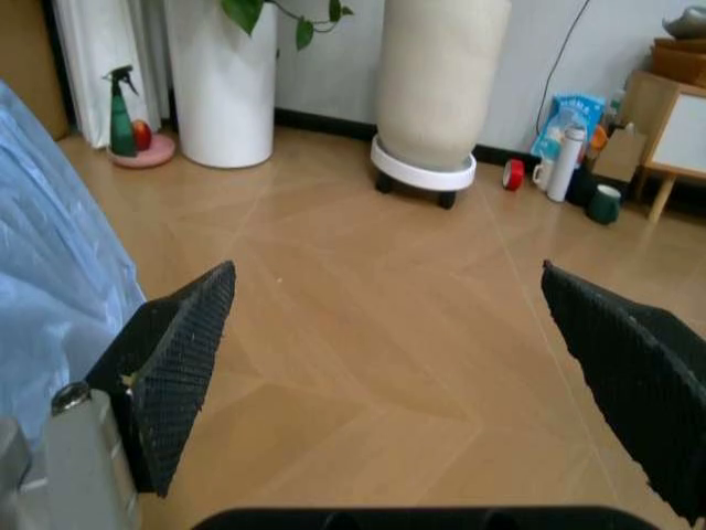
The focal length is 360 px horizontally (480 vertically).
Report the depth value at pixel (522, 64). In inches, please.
60.2

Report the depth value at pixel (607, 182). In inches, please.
54.5

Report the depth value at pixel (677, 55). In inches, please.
50.6

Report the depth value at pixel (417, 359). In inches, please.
29.6

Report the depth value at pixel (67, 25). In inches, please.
45.5

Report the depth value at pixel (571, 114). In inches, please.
57.9

